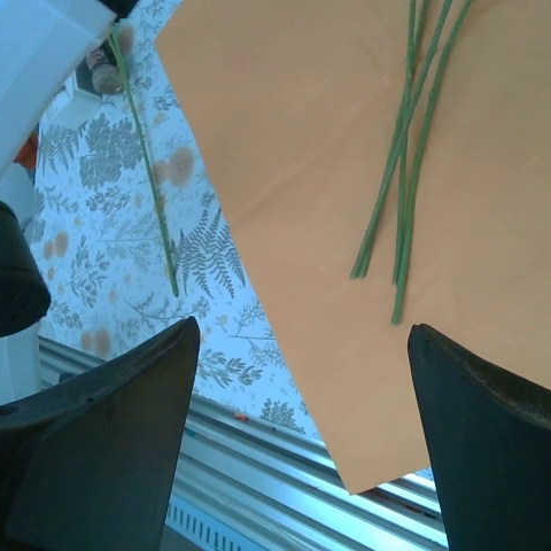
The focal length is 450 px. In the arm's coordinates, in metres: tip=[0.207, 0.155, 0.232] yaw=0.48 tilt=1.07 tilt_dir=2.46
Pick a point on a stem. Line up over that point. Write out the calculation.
Stem: at (161, 212)
Going straight down, the gripper lands at: (482, 317)
Error right in the image ≈ -0.368 m
Error up in the image ≈ 0.118 m
Image right, in the arm's axes = (cos(yaw), sin(yaw)) = (cos(0.48), sin(0.48)) = (0.887, 0.462)
Image up, in the arm's axes = (-sin(yaw), cos(yaw)) = (-0.462, 0.887)
Move = error right × image right + error up × image up = -0.368 × (0.887, 0.462) + 0.118 × (-0.462, 0.887) = (-0.381, -0.065) m
Goal = tip + move = (0.207, 0.155) + (-0.381, -0.065) = (-0.174, 0.090) m
Distance to move = √((-0.381)² + (-0.065)²) = 0.387 m
Lined up before moving (within 0.02 m)? 0.387 ≥ 0.02, so no
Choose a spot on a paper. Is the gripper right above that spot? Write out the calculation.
Paper: at (541, 269)
Going straight down, the gripper lands at: (482, 317)
Error right in the image ≈ 0.039 m
Error up in the image ≈ 0.032 m
Image right, in the arm's axes = (cos(yaw), sin(yaw)) = (cos(0.48), sin(0.48)) = (0.887, 0.462)
Image up, in the arm's axes = (-sin(yaw), cos(yaw)) = (-0.462, 0.887)
Move = error right × image right + error up × image up = 0.039 × (0.887, 0.462) + 0.032 × (-0.462, 0.887) = (0.020, 0.046) m
Goal = tip + move = (0.207, 0.155) + (0.020, 0.046) = (0.227, 0.201) m
Distance to move = √(0.020² + 0.046²) = 0.050 m
Lined up (within 0.02 m)? 0.050 ≥ 0.02, so no
